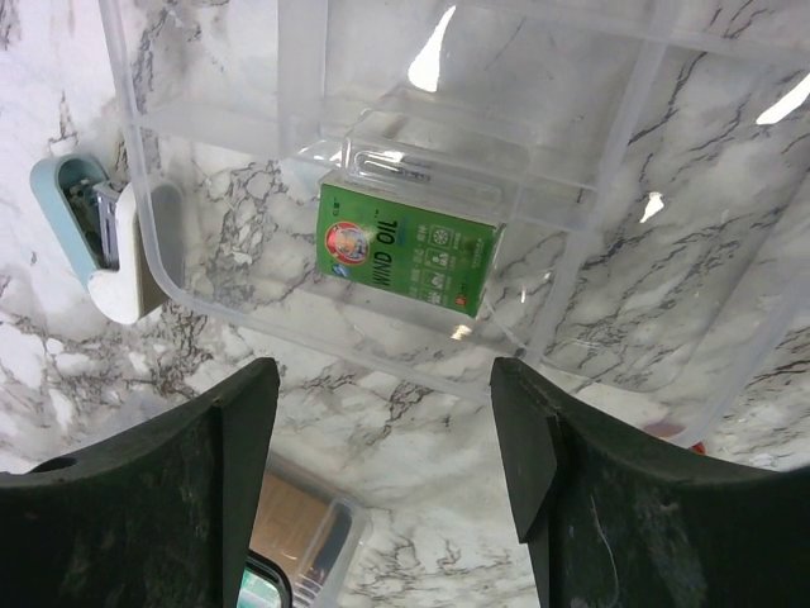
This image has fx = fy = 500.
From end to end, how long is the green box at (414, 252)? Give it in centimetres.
5.5
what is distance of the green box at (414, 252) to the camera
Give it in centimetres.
15.2
